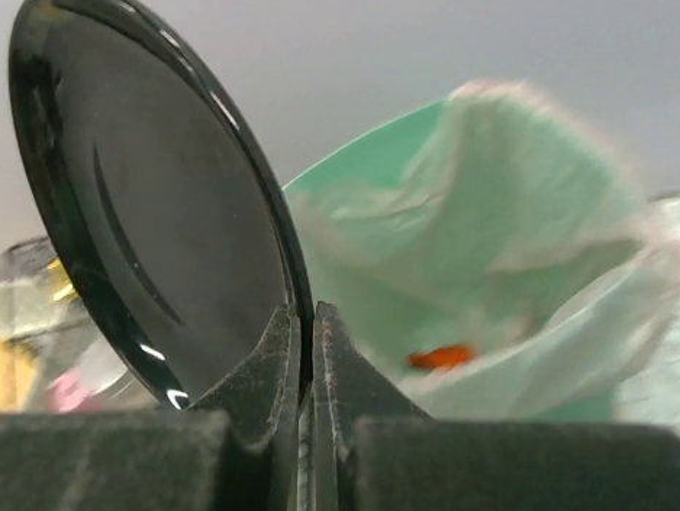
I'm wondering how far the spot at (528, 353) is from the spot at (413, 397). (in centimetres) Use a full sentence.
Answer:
The Euclidean distance from the spot at (413, 397) to the spot at (528, 353) measures 6.0 cm.
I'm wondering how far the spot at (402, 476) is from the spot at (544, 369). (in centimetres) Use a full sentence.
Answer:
The Euclidean distance from the spot at (544, 369) to the spot at (402, 476) measures 27.9 cm.
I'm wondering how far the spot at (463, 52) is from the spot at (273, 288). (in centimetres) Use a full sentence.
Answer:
The Euclidean distance from the spot at (273, 288) to the spot at (463, 52) measures 38.5 cm.
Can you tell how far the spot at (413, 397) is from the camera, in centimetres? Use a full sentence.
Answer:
The spot at (413, 397) appears at a camera distance of 28.9 cm.
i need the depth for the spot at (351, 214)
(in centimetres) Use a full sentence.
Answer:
Looking through the camera, the spot at (351, 214) is about 45.2 cm away.
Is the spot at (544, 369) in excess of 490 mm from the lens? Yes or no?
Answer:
no
